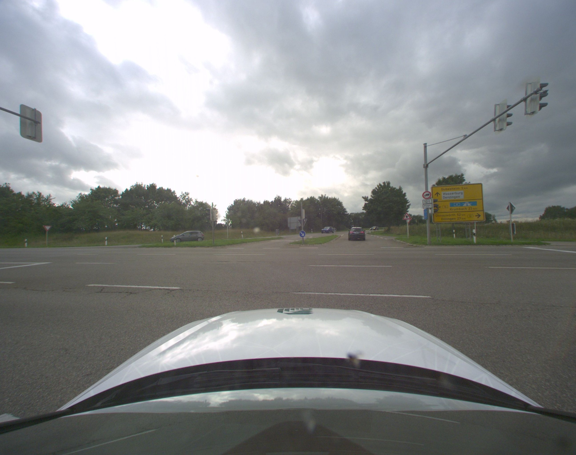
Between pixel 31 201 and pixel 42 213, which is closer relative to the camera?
pixel 42 213

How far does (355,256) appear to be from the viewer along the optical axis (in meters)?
10.7

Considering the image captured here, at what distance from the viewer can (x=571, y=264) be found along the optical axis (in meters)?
7.44

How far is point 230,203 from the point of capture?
217 ft

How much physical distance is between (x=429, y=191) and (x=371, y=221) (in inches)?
1248

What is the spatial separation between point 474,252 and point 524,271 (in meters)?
5.30

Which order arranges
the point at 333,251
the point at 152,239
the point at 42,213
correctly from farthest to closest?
the point at 42,213 > the point at 152,239 > the point at 333,251

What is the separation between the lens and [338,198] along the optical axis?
7595 cm

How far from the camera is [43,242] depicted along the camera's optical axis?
32930 mm

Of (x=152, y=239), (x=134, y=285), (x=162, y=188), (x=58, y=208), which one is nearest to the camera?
(x=134, y=285)

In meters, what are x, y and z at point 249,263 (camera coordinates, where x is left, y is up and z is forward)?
(1.84, -1.59, 9.22)

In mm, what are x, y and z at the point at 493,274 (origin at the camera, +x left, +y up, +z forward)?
(-5924, -1388, 6350)

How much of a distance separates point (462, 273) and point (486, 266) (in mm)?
1894

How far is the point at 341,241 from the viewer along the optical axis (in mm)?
21880

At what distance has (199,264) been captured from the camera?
369 inches

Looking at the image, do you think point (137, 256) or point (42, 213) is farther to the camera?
point (42, 213)

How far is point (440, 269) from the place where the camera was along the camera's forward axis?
23.6 ft

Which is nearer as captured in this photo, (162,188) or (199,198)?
(199,198)

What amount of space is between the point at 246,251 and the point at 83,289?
9186mm

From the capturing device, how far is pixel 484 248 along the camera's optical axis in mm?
12765

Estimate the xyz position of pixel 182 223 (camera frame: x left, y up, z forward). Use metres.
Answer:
(22.27, 0.61, 43.76)

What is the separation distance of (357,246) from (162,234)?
3287 centimetres

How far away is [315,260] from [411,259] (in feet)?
13.5
